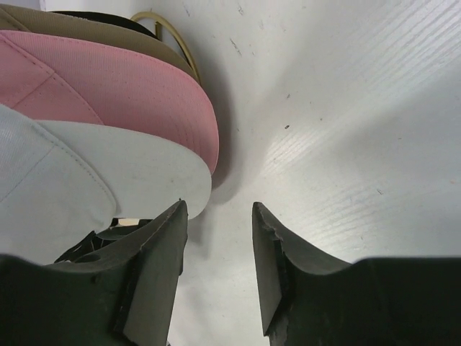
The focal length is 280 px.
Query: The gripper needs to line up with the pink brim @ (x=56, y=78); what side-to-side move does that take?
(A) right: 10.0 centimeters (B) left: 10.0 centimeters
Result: (B)
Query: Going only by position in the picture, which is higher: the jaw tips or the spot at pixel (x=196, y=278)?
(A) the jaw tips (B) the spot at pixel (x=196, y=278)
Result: (A)
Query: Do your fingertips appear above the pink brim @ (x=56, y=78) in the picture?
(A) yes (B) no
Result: (B)
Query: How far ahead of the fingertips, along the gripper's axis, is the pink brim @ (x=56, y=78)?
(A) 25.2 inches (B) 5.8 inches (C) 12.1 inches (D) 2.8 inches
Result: (D)
